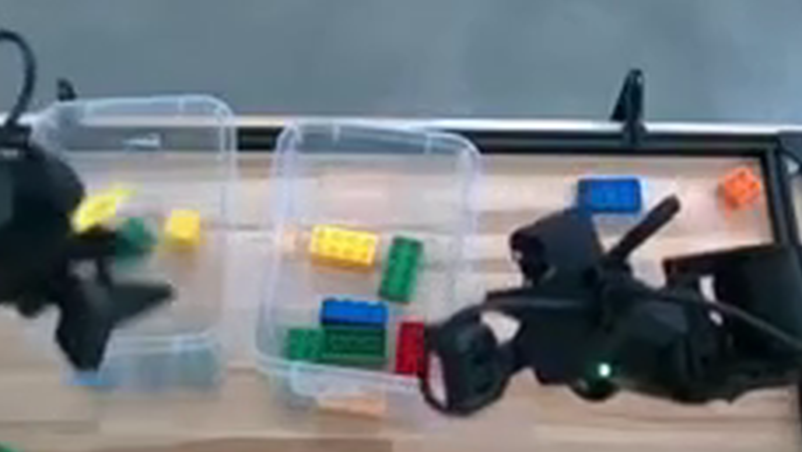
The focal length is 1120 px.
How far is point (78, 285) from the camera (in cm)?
72.1
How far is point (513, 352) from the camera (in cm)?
72.4
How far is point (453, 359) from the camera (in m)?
0.690
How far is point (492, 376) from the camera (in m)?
0.705
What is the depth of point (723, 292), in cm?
63.9
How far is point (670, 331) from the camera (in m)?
0.621
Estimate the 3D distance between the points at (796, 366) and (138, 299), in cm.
43.0
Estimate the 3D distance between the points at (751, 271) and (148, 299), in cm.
40.3
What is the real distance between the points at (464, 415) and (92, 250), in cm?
31.5
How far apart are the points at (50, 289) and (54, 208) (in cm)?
6.0
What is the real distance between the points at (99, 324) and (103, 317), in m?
0.006
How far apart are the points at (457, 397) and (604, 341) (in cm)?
12.8
